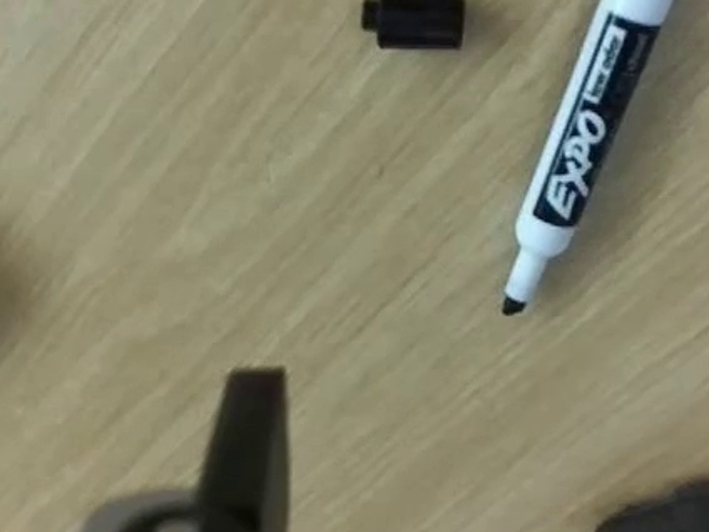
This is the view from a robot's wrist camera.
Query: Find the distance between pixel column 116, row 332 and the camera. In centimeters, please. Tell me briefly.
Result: Pixel column 116, row 332 sits 43.3 cm from the camera.
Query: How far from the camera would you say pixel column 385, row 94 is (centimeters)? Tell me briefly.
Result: The depth of pixel column 385, row 94 is 37.2 cm.
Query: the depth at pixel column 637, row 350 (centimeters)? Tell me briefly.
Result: The z-distance from the camera to pixel column 637, row 350 is 38.9 cm.
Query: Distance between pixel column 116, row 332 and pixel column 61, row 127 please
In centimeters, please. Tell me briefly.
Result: The distance from pixel column 116, row 332 to pixel column 61, row 127 is 7.6 cm.
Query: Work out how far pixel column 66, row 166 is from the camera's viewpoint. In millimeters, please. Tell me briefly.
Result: From the viewpoint of this photo, pixel column 66, row 166 is 408 mm away.
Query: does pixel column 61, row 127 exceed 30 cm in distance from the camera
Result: Yes
